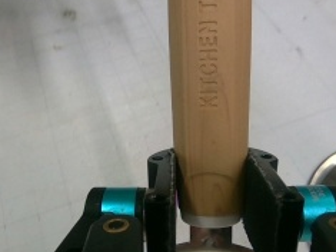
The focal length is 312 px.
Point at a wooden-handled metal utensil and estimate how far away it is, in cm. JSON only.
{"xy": [210, 79], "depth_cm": 8.9}
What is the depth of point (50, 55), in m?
0.314
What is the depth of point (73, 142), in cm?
26.0
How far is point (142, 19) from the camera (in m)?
0.342
